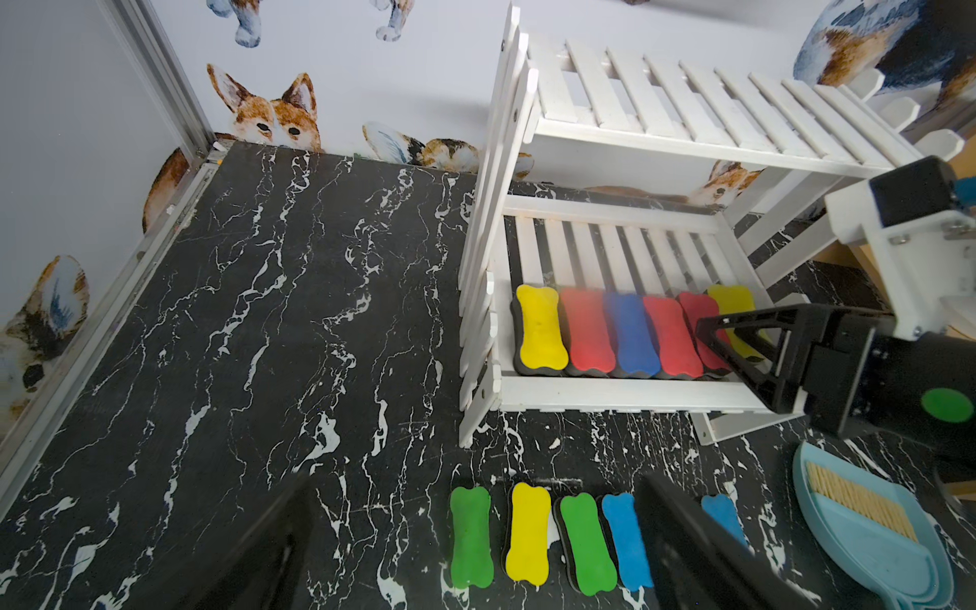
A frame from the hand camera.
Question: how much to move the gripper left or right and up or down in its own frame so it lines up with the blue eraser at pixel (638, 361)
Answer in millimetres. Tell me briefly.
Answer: Go 126 millimetres to the right and 74 millimetres down.

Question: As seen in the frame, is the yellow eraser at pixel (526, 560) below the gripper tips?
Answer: Yes.

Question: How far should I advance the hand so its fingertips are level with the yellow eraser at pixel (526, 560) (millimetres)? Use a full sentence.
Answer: Only counting the approach direction, the yellow eraser at pixel (526, 560) is forward of the fingertip plane by 107 millimetres.

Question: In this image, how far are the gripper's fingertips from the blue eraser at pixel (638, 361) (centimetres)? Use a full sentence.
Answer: The distance separating the blue eraser at pixel (638, 361) from the fingertips is 21.3 centimetres.

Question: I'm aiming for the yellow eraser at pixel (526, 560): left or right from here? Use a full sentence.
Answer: In this image, the yellow eraser at pixel (526, 560) sits on the gripper's right.

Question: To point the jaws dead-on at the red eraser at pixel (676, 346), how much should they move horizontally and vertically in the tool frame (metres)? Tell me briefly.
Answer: It's 0.162 metres to the right and 0.071 metres down.

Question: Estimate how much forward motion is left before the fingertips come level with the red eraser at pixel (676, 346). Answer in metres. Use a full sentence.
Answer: The fingertips would draw even with the red eraser at pixel (676, 346) after a forward move of 0.169 metres.

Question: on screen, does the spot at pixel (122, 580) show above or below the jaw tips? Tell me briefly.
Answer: In the shot, the spot at pixel (122, 580) is below the jaw tips.

